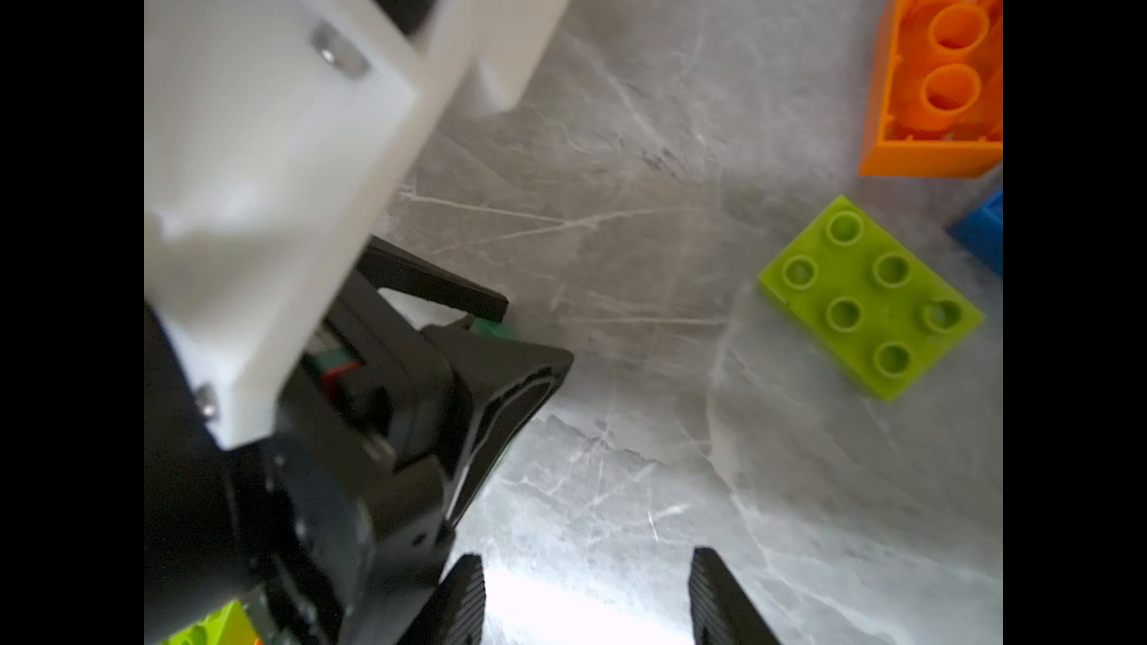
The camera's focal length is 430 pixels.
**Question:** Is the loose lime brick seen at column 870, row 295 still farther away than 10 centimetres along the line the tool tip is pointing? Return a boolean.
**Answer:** False

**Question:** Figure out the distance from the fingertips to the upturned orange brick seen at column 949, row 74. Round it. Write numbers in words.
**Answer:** Sixteen centimetres

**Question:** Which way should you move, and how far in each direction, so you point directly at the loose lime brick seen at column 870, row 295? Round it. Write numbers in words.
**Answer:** Eight centimetres to the right / four centimetres up

